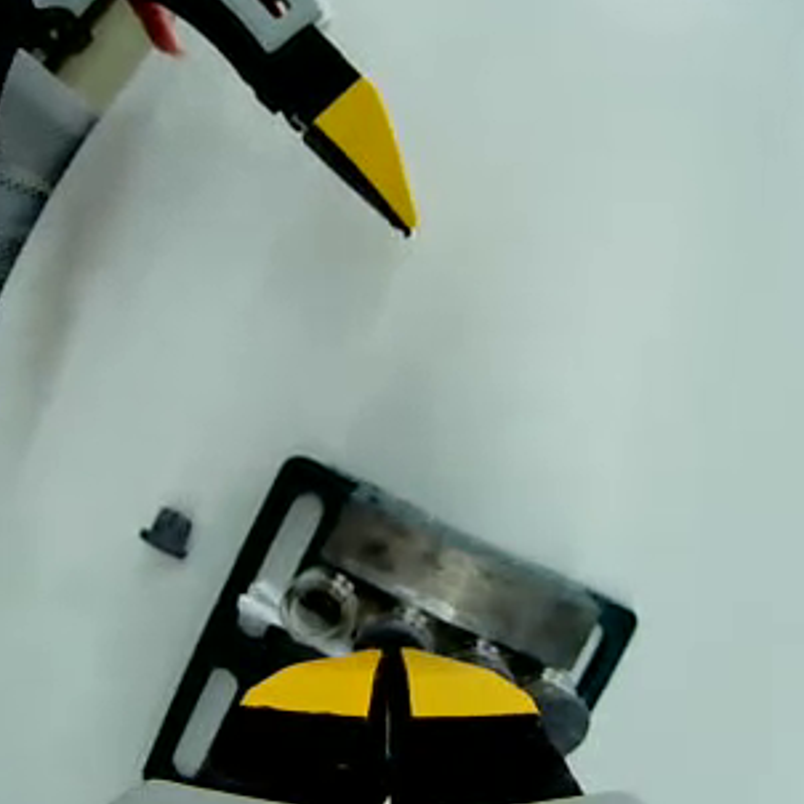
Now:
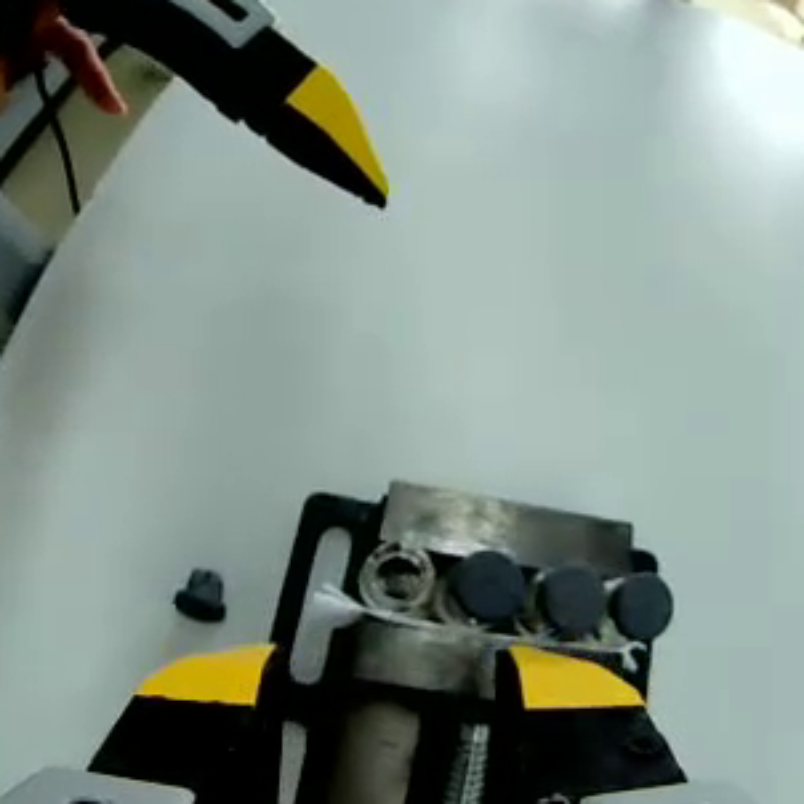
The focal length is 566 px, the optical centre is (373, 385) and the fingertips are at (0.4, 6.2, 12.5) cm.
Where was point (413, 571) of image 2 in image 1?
[336, 606]
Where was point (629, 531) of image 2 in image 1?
[593, 617]
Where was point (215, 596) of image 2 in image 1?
[177, 541]
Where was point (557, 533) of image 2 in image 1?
[511, 603]
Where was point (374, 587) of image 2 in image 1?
[295, 606]
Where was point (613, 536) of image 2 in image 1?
[572, 620]
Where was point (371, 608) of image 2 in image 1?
[287, 624]
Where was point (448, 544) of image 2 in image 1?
[386, 582]
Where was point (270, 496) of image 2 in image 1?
[255, 446]
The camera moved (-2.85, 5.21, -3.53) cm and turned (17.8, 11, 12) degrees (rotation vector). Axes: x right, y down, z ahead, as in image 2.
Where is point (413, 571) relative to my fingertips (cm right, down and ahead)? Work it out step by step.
Match in image 1: (336, 606)
Lens distortion: small
With the camera's turn undone = (336, 606) rotated by (-17.8, -11, -12) degrees = (285, 871)
Shift in y = 871 − 571 = 300 px
Pixels from centre = 871 − 385 = 486 px
Depth = (focal length × move down − pixels from centre × move ahead) / shift = (566 × 5.21 − 486 × (-3.53)) / 300 = (2948.86 − (-1715.58)) / 300 = 4664.44 / 300 = 15.5 cm
Right of the camera ≈ 1.1 cm
Down from the camera ≈ 5.3 cm
From the fingertips = (right, down, depth) − fingertips = (1.1, 5.3, 15.5) − (0.4, 6.2, 12.5) = (0.7, -0.9, 3.0) cm
Between the fingers? no
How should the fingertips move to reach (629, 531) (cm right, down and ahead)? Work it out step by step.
Match in image 1: (593, 617)
Lens distortion: significant, but it mostly cancels in the depth
With the camera's turn undone = (593, 617) rotated by (-17.8, -11, -12) degrees = (570, 783)
Shift in y = 783 − 531 = 252 px
Pixels from centre = 783 − 385 = 398 px
Depth = (focal length × move down − pixels from centre × move ahead) / shift = (566 × 5.21 − 398 × (-3.53)) / 252 = (2948.86 − (-1404.94)) / 252 = 4353.8 / 252 = 17.3 cm
Right of the camera ≈ 8.6 cm
Down from the camera ≈ 4.9 cm
From the fingertips = (right, down, depth) − fingertips = (8.6, 4.9, 17.3) − (0.4, 6.2, 12.5) = (8.2, -1.3, 4.8) cm
Between the fingers? no
